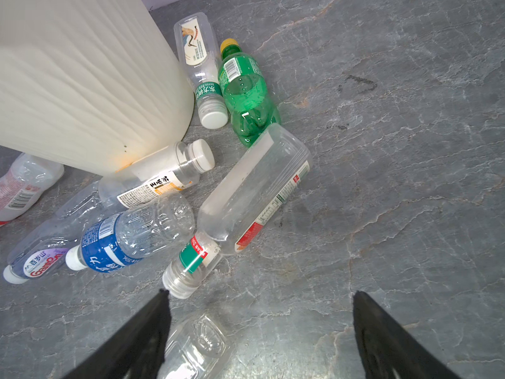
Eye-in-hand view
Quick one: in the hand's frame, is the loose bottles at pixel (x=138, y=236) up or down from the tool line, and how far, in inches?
down 2.9 in

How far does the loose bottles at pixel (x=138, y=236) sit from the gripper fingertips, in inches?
approx. 8.0 in

